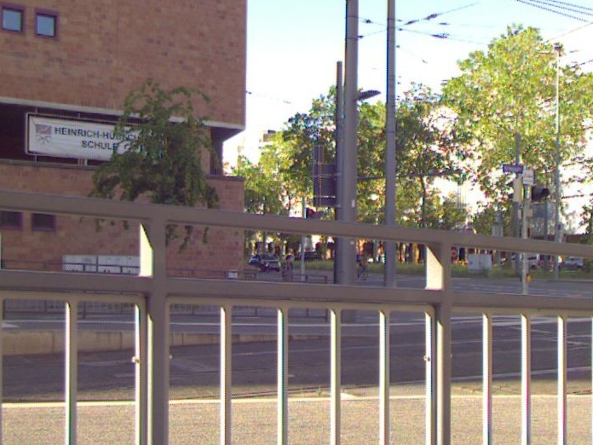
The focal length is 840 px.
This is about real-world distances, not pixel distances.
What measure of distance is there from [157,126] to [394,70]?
957 cm

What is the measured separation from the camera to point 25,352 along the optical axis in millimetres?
10669

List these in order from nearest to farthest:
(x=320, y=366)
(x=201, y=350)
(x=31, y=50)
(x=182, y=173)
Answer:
1. (x=320, y=366)
2. (x=201, y=350)
3. (x=182, y=173)
4. (x=31, y=50)

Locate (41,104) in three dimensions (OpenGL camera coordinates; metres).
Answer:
(-9.36, 4.14, -30.54)

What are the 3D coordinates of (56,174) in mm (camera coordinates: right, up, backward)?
(-8681, 1650, -30089)

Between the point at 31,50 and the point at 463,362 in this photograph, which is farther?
the point at 31,50

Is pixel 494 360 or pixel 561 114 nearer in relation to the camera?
pixel 494 360

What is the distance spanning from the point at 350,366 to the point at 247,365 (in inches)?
47.7

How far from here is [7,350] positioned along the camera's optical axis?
1078 centimetres

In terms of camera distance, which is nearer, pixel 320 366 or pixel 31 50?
pixel 320 366

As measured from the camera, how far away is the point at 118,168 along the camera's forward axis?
83.2 ft

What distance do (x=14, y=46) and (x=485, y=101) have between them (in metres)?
47.5

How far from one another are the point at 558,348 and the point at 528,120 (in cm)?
5729

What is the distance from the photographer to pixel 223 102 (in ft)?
112

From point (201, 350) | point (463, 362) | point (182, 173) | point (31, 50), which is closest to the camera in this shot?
point (463, 362)

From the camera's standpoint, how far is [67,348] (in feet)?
37.0

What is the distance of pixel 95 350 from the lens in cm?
1125

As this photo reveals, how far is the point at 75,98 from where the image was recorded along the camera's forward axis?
100 feet

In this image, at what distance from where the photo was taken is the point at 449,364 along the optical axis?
1019cm

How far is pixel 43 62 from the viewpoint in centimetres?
2990

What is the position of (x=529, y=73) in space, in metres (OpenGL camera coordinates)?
(17.87, 10.98, -65.25)

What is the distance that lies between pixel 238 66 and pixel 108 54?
18.8 feet

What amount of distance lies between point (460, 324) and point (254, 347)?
5.57 meters
